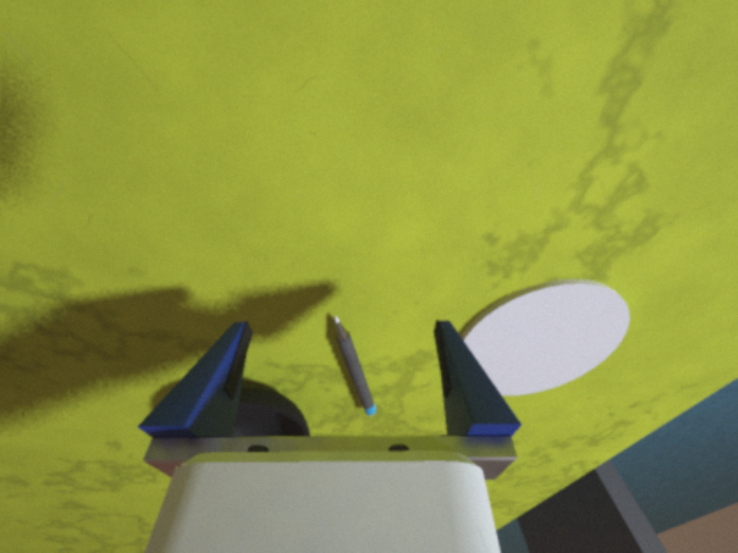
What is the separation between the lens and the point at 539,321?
184mm

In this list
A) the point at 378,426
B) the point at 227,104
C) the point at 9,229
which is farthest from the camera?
the point at 378,426

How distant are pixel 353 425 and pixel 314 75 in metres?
0.23

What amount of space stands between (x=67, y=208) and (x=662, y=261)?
10.75 inches

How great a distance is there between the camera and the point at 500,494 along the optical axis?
1.208ft

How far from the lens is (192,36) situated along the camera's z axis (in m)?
0.10

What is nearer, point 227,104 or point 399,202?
point 227,104

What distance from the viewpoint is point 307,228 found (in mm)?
140

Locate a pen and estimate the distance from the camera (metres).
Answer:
(353, 367), 0.190 metres

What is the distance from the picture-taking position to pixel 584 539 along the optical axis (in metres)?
1.03

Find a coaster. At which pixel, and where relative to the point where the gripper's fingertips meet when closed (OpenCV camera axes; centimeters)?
[547,334], offset (11.5, 1.6, 6.8)

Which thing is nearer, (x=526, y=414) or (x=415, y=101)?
(x=415, y=101)

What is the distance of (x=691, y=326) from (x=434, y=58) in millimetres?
229

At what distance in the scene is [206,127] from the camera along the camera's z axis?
11.3 centimetres

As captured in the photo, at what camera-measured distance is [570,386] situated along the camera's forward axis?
0.776ft

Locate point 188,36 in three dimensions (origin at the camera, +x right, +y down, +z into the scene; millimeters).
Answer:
(-54, -72, 97)

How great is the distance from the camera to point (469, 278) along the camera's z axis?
0.542 ft

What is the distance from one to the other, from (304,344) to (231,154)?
0.11m

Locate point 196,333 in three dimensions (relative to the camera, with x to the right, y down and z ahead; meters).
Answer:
(-0.092, 0.031, 0.174)
